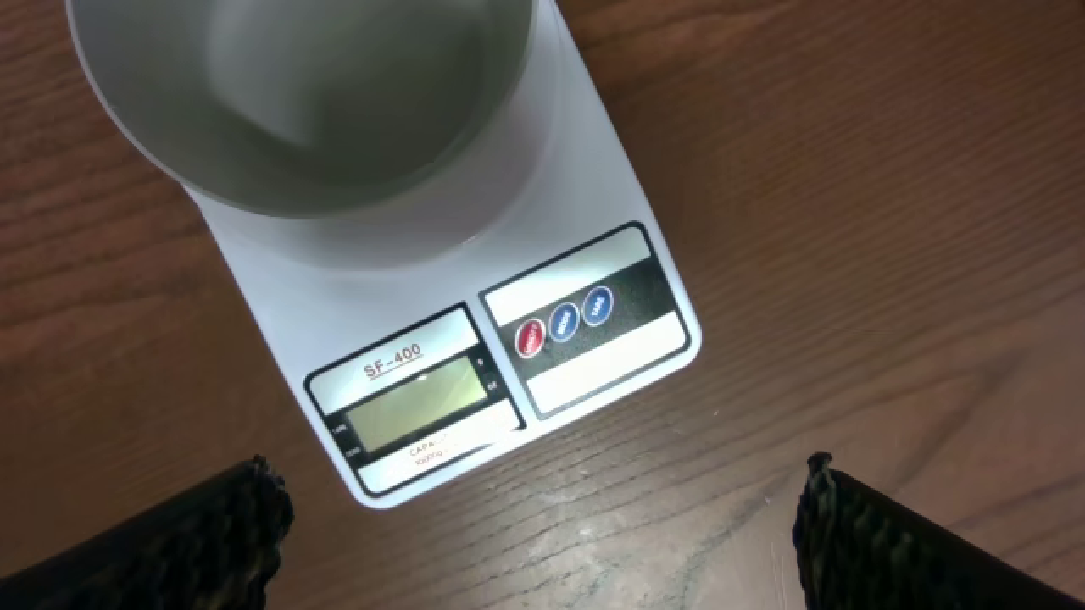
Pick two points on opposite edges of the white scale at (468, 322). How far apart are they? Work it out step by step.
Real span ≈ 15.0 cm
Opposite edges: (274, 358), (633, 173)
Span in pixels = √((633 - 274)² + (358 - 173)²) = 404 px
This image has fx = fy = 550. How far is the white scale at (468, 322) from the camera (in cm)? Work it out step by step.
Depth = focal length × real span / span in pixels = 550 × 15.0 / 404 = 20.4 cm
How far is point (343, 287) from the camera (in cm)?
20.2
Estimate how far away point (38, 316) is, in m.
0.22
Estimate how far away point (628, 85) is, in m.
0.23
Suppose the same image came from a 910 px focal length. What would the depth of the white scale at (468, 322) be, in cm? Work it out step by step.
Depth = focal length × real span / span in pixels = 910 × 15.0 / 404 = 33.8 cm
